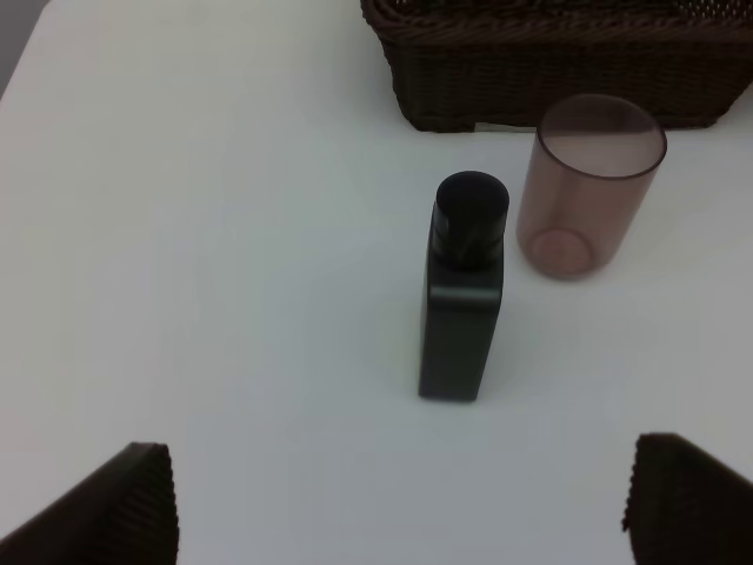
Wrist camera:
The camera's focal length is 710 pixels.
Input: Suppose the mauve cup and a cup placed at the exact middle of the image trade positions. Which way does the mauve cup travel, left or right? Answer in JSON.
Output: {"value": "left"}
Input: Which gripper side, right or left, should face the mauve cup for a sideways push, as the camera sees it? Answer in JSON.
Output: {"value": "right"}
